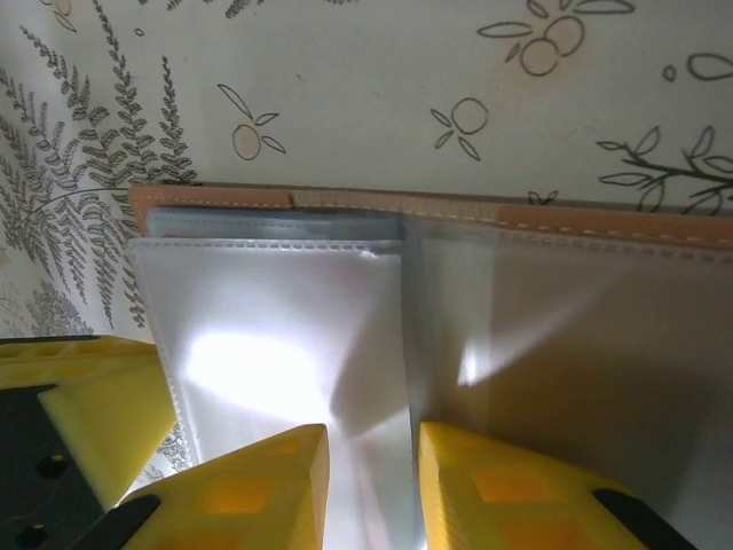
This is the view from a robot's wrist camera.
Is the card holder at [573, 219] further left than the gripper is? Reply YES or NO. -> NO
Find the distance between the card holder at [573, 219] and the camera. Give it in meters. -> 0.066 meters
The card holder at [573, 219] relative to the end effector axis, up/down, as seen from the wrist camera (meters)? -> Up by 0.051 meters
